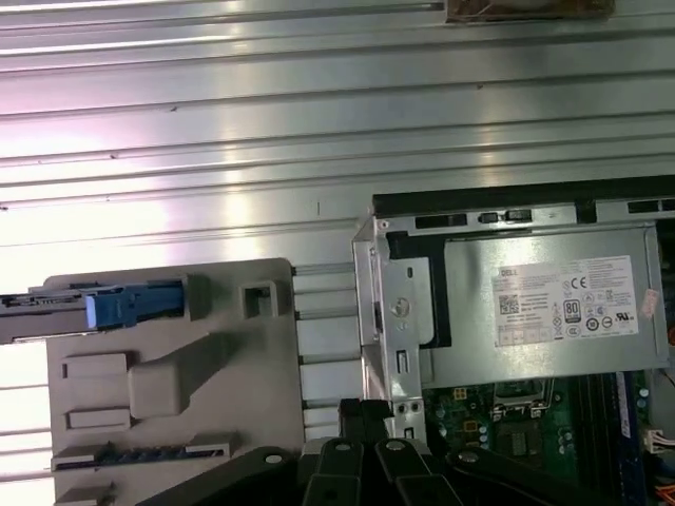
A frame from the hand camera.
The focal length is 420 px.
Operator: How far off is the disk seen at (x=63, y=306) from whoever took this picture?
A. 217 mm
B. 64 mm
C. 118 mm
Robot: A
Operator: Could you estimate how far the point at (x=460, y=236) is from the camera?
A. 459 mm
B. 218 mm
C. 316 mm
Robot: B
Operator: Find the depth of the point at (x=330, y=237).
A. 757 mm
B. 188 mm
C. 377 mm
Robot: C
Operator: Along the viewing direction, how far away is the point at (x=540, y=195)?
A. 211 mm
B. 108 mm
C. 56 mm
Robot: A
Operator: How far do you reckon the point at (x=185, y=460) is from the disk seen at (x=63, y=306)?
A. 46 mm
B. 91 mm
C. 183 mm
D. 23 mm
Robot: C
